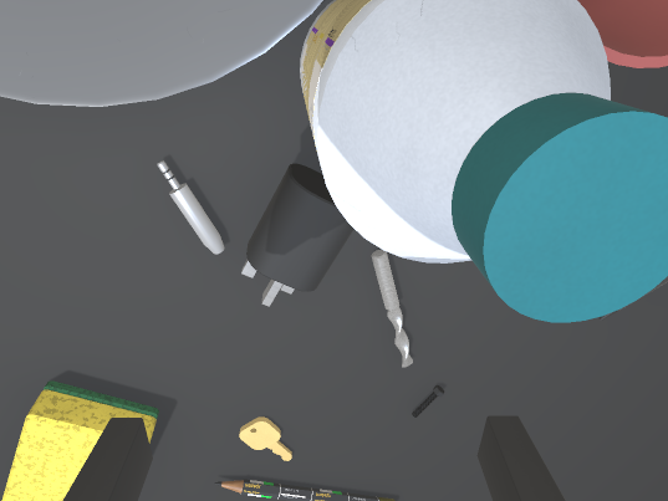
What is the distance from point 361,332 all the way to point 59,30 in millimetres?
202

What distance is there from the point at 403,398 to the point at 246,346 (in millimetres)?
108

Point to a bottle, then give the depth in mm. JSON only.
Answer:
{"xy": [536, 178], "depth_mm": 57}

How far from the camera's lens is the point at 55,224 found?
223mm

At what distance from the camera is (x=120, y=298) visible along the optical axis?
0.245 meters

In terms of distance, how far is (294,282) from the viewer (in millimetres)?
209

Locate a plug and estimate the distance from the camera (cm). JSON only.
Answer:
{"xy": [296, 235], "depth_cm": 19.8}

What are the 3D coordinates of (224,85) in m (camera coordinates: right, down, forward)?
(-0.047, -0.072, 0.201)

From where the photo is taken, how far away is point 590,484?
1.191ft

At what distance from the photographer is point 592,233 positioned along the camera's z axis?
0.061 meters

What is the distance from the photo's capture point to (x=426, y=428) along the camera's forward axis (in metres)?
0.315

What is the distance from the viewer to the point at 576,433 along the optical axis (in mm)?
333

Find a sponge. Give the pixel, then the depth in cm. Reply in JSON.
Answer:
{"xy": [59, 449], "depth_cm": 25.3}

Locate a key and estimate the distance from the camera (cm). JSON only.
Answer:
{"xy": [264, 436], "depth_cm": 29.8}

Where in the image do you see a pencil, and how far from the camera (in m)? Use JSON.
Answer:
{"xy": [310, 495], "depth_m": 0.325}

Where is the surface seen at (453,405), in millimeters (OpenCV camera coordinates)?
(79, 103, 307)

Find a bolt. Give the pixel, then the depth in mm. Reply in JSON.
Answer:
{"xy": [428, 400], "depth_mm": 297}

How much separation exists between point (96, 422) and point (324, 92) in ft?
0.792

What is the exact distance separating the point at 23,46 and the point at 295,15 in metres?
0.102

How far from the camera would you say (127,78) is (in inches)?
7.02
